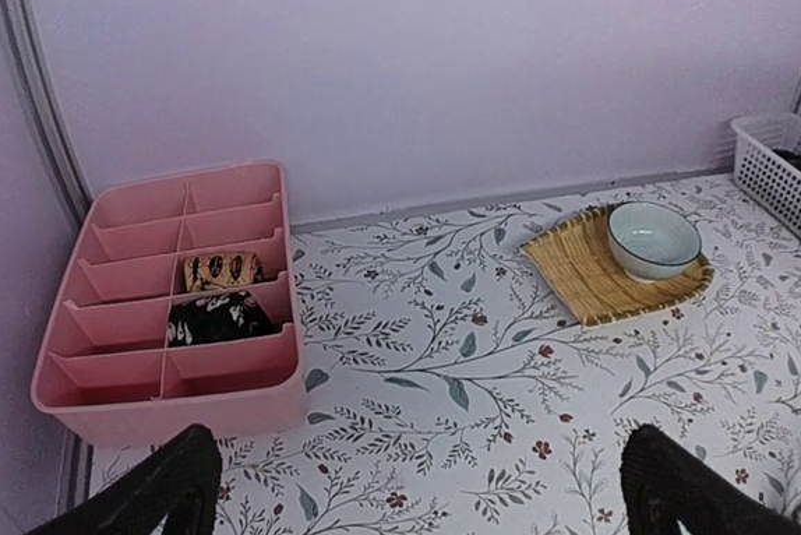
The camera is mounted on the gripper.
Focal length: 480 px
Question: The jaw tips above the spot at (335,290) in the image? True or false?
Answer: False

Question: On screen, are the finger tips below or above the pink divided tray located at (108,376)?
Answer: Below

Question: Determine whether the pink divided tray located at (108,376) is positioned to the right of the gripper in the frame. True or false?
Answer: False

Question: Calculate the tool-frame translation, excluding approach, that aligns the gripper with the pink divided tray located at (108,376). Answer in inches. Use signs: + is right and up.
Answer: (-10.8, -7.4)

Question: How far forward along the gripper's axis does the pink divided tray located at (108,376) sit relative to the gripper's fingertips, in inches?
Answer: 7.3

